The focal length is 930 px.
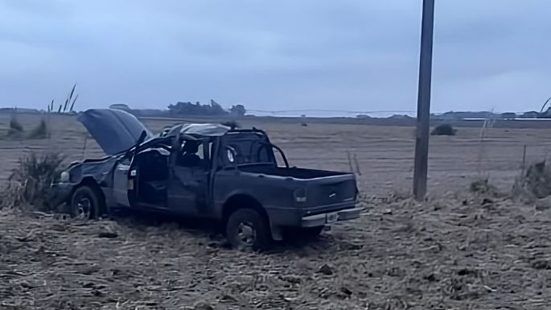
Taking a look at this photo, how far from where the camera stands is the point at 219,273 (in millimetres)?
11180

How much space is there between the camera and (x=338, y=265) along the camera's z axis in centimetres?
1188

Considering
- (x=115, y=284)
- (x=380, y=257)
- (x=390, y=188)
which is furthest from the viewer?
(x=390, y=188)

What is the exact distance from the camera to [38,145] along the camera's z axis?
101 ft

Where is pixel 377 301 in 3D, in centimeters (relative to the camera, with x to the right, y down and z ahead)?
(105, 151, 958)

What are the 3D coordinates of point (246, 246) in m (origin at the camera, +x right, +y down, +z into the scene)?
(-0.40, 1.27, 12.88)

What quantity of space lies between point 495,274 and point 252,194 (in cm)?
349

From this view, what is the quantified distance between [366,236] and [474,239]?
1.65 meters

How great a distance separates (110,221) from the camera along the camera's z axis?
1480 centimetres

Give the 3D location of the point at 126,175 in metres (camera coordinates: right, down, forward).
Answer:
(-2.32, 0.31, 14.49)

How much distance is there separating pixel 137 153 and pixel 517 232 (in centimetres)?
612

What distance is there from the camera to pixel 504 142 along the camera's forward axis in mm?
50219

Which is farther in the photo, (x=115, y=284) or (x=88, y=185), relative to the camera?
(x=88, y=185)

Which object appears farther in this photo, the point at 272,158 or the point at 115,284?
the point at 272,158

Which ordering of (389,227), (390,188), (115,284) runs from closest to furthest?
(115,284) < (389,227) < (390,188)

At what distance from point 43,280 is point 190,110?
3765 cm

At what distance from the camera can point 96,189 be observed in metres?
15.2

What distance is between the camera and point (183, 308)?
360 inches

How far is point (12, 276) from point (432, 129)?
5608 centimetres

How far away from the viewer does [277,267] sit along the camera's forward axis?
11.7 m

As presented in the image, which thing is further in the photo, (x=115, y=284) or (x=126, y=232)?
(x=126, y=232)

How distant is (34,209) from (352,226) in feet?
18.0

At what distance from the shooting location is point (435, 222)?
619 inches
